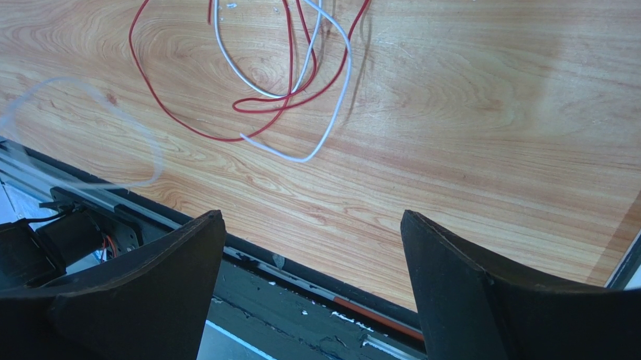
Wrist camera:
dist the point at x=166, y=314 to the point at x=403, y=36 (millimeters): 180
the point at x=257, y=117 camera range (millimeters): 267
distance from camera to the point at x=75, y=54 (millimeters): 348
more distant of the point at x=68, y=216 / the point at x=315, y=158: point at x=68, y=216
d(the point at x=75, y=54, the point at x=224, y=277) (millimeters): 288
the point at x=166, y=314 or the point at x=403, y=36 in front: point at x=166, y=314
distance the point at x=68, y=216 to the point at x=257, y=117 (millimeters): 358
